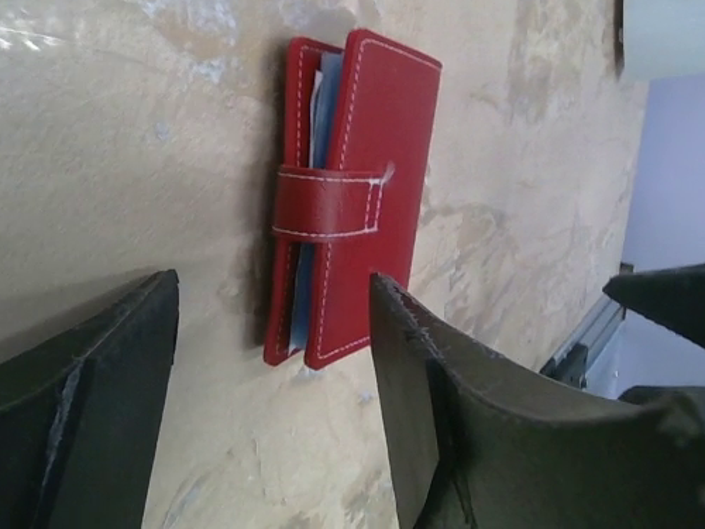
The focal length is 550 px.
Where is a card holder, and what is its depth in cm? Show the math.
Pixel: (356, 208)
Edge pixels: (338, 359), (366, 30)
Apparent size = sqrt((366 - 338)^2 + (359 - 30)^2) = 330 px
Real size: about 10.3 cm
Depth = focal length * real size / apparent size = 550 * 10.3 / 330 = 17.2 cm
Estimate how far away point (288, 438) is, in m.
0.207
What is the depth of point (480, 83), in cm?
27.8
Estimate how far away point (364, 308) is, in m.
0.187
